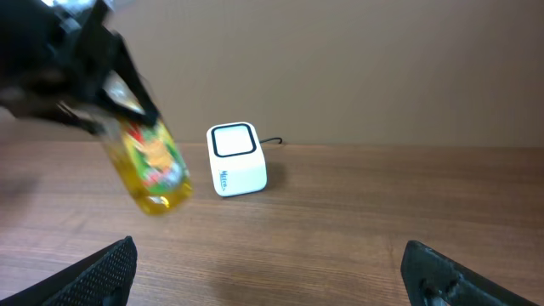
1. Tell me how much farther the gripper must advance to line up with the bottle. I need it in cm.
13.4 centimeters.
2. How far across, left or right, is the bottle from the jaws in cm?
10.6 centimeters left.
